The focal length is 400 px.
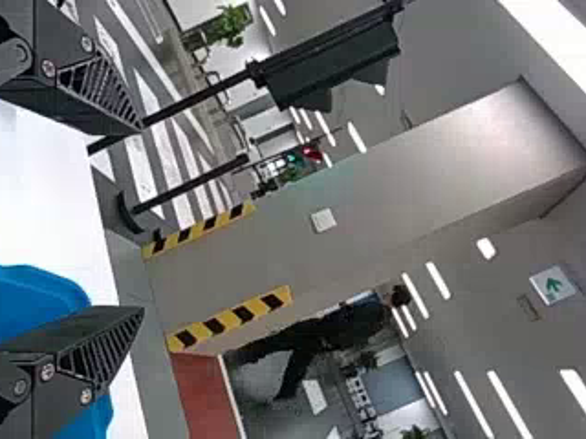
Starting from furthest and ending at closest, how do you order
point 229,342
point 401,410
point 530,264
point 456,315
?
point 401,410 > point 456,315 > point 530,264 > point 229,342

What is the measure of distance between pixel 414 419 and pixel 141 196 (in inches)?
380.20

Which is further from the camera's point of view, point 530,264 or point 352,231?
point 530,264

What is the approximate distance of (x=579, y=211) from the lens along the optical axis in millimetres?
2606

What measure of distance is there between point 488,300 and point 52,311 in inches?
204.53

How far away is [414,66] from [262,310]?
116.80 inches

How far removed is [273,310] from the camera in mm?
2340

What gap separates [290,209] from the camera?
252.9cm

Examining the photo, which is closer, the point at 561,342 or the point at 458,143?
the point at 458,143

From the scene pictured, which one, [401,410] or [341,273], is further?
[401,410]

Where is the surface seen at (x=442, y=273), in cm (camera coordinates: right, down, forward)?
(222.5, 80.9, 602.4)

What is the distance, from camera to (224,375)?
3172mm

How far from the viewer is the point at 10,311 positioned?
30.9 centimetres

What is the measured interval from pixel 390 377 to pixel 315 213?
9085mm

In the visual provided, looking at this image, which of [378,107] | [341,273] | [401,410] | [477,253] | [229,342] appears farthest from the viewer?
[401,410]

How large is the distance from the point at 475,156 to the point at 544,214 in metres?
0.985

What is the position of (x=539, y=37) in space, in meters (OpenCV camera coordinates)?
(1.368, -1.016, 2.239)

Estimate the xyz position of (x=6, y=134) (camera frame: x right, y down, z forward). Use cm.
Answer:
(-34.9, -10.4, 46.7)

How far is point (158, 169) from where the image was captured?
3.761 meters

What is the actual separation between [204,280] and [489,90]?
245.4cm

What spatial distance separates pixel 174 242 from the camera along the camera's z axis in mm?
2594

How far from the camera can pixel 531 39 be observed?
2.368m

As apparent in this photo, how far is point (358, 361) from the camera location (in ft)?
33.339
